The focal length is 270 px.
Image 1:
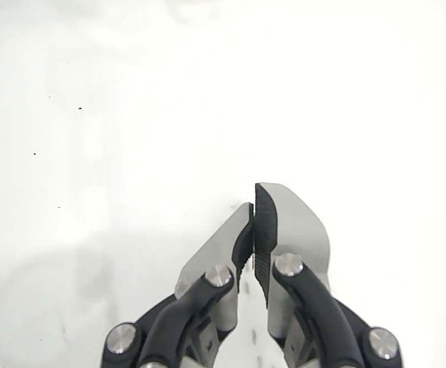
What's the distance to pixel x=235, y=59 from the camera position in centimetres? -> approx. 19.0 cm
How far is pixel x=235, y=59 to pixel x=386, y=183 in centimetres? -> approx. 13.8 cm
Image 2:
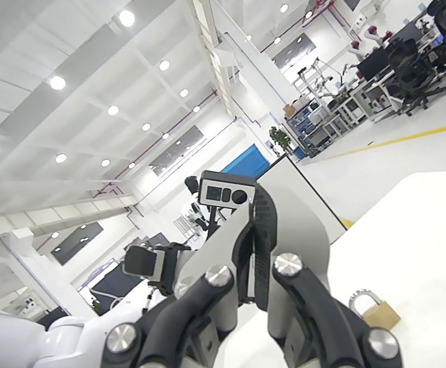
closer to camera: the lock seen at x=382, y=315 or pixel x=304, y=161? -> the lock seen at x=382, y=315
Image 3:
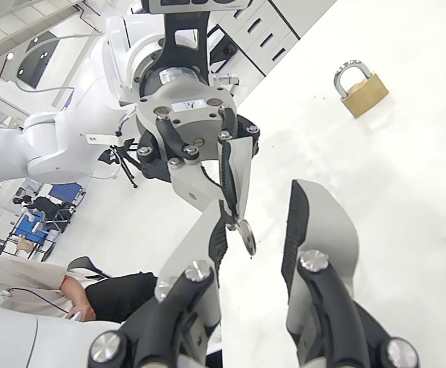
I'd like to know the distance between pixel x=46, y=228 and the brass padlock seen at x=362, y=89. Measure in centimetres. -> approx. 527.5 cm
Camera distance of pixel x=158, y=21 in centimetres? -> approx. 27.6 cm
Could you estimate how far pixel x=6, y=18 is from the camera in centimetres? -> approx. 456.0 cm
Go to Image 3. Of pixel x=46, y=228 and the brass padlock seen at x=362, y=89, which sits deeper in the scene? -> pixel x=46, y=228
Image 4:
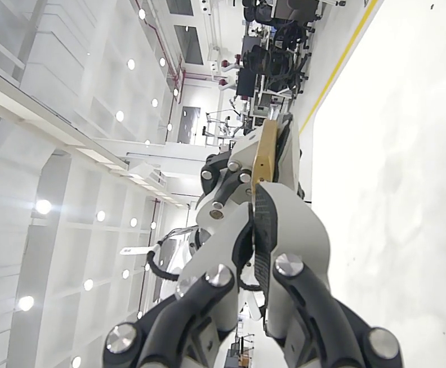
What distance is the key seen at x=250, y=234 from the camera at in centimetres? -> approx. 11.1 cm
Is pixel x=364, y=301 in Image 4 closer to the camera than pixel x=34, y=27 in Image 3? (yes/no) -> yes
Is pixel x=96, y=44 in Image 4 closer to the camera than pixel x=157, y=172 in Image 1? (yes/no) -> no
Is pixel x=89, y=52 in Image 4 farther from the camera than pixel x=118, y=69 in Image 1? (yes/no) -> yes
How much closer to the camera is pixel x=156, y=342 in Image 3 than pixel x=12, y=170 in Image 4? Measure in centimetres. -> 328.3 cm
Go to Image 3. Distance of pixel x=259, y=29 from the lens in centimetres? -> approx. 196.7 cm
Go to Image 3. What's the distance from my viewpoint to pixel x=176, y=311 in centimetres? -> approx. 7.4 cm
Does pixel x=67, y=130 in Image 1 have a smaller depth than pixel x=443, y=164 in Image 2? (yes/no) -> yes
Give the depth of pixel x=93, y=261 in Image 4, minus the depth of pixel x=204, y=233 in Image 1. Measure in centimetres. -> 479.4 cm
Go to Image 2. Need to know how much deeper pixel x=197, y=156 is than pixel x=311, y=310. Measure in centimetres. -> approx. 632.1 cm
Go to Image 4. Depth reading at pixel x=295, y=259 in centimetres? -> approx. 8.4 cm
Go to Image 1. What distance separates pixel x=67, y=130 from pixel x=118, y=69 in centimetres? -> approx. 5.1 cm
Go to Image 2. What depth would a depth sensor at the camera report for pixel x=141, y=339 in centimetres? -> approx. 7.1 cm
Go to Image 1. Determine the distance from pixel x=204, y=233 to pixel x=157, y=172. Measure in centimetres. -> approx. 4.8 cm
